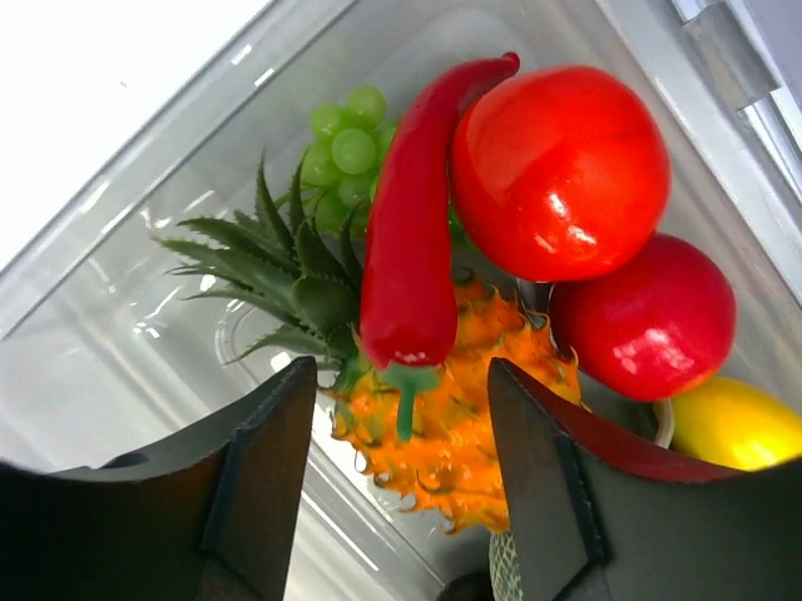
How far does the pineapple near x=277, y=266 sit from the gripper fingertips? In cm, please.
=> 8.1 centimeters
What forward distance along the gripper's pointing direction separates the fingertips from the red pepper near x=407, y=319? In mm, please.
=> 14 millimeters
